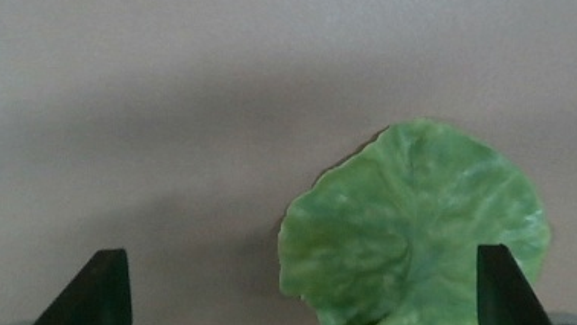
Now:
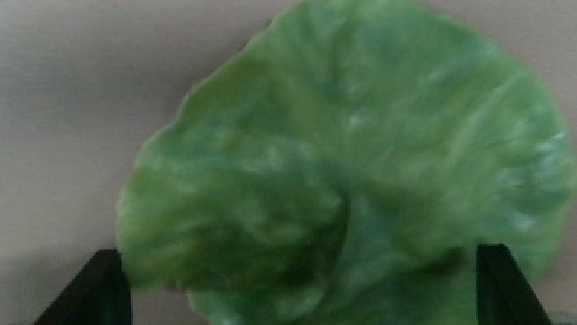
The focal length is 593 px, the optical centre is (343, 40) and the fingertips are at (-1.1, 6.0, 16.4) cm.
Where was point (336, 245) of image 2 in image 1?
[403, 271]
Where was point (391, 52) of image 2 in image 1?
[443, 159]
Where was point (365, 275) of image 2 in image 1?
[419, 290]
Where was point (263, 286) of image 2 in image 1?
[356, 294]
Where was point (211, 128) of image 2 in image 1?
[333, 195]
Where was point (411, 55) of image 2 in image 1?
[454, 161]
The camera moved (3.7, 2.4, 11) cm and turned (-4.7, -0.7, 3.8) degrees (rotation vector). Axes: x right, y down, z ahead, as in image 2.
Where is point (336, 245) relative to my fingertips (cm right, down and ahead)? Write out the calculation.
Match in image 1: (403, 271)
Lens distortion: small
With the camera's turn undone = (403, 271) rotated by (4.7, 0.7, -3.8) degrees = (422, 212)
Parallax in x = 422 - 336 = 86 px
Pixels from centre = 422 - 343 = 79 px
Depth = (focal length * move right - pixels from centre * move ahead) / parallax = (593 * 3.7 - 79 * 11) / 86 = (2194.1 - 869) / 86 = 1325.1 / 86 = 15.4 cm
Right of the camera = (x - centre x) * depth / focal length = (336 - 343) * 15.4 / 593 = -0.2 cm
Down from the camera = (y - centre y) * depth / focal length = (245 - 40) * 15.4 / 593 = 5.3 cm
Offset = (right, down, depth) - fingertips = (-0.2, 5.3, 15.4) - (-1.1, 6.0, 16.4) = (0.9, -0.7, -1.0) cm
Between the fingers? yes
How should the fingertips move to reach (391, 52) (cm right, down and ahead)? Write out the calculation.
Match in image 1: (443, 159)
Lens distortion: small
With the camera's turn undone = (443, 159) rotated by (4.7, 0.7, -3.8) degrees = (455, 102)
Parallax in x = 455 - 391 = 64 px
Pixels from centre = 455 - 343 = 112 px
Depth = (focal length * move right - pixels from centre * move ahead) / parallax = (593 * 3.7 - 112 * 11) / 64 = (2194.1 - 1232) / 64 = 962.1 / 64 = 15.0 cm
Right of the camera = (x - centre x) * depth / focal length = (391 - 343) * 15.0 / 593 = 1.2 cm
Down from the camera = (y - centre y) * depth / focal length = (52 - 40) * 15.0 / 593 = 0.3 cm
Offset = (right, down, depth) - fingertips = (1.2, 0.3, 15.0) - (-1.1, 6.0, 16.4) = (2.3, -5.7, -1.4) cm
Between the fingers? no
